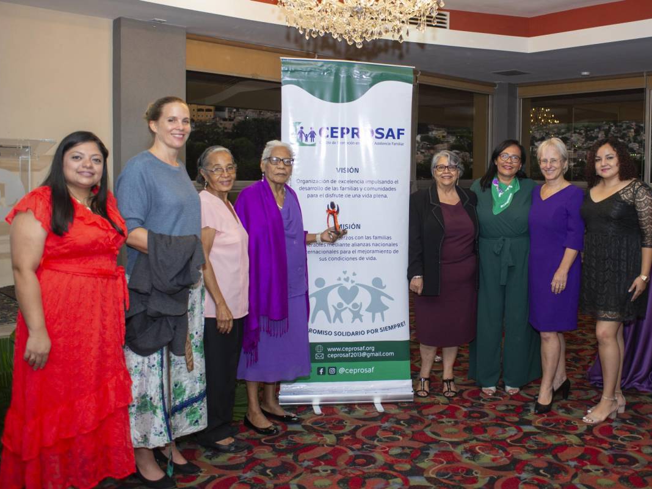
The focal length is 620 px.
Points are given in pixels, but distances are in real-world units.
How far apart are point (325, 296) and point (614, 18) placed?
4583 mm

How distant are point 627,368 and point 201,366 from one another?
9.68 feet

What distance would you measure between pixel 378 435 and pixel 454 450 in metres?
0.43

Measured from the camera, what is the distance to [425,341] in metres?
4.01

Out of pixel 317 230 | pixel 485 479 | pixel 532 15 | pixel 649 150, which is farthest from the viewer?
pixel 649 150

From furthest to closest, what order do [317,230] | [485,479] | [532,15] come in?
[532,15]
[317,230]
[485,479]

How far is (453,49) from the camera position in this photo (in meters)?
6.80

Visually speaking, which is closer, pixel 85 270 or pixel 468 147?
pixel 85 270

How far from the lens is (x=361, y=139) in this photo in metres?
3.88

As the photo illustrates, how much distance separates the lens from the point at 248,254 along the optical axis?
3278 millimetres

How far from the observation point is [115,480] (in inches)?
114

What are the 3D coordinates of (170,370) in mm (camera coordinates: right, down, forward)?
(-712, 575, 2854)

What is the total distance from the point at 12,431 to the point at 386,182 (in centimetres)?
246

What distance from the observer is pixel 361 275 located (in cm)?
393

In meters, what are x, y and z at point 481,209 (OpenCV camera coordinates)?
(1.00, -0.22, 3.98)

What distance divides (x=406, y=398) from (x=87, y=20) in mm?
4418

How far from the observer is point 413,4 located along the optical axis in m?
4.42

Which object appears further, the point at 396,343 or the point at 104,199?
the point at 396,343

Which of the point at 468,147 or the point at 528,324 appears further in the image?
the point at 468,147

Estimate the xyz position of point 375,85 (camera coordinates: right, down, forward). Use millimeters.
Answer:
(311, -996, 3880)

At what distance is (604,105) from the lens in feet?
28.4

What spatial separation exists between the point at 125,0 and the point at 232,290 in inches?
126

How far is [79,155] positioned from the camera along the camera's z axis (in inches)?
94.3
